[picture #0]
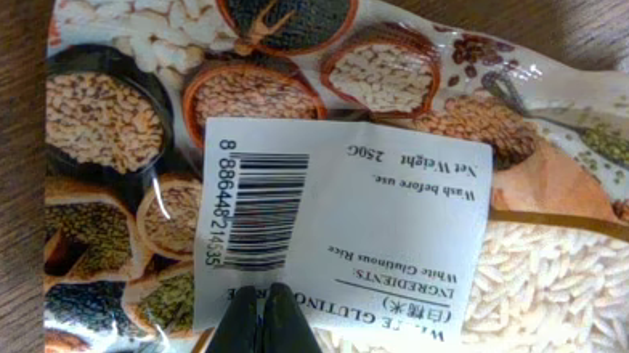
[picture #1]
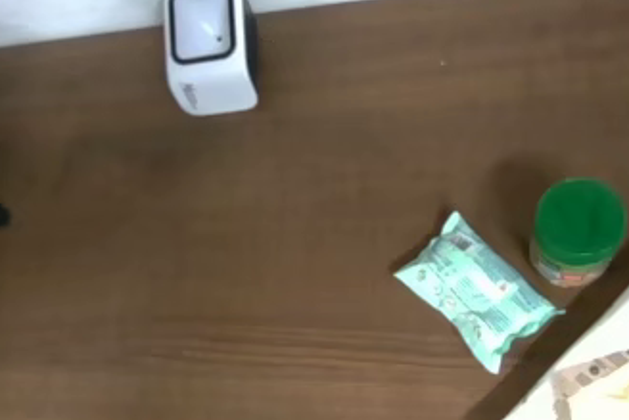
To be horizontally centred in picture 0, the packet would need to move left.
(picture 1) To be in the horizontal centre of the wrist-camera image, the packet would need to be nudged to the left.
